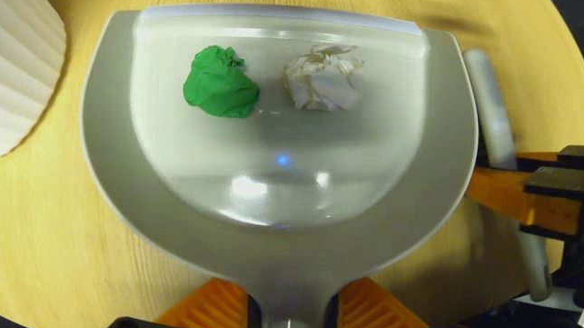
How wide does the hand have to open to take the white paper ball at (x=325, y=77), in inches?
1.8in
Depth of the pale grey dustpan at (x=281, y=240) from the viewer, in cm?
14.6cm
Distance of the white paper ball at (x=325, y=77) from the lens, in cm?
16.6cm
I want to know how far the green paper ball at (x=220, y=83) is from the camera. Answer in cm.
15.7cm
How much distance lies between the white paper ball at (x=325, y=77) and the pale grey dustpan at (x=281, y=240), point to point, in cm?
10.8cm
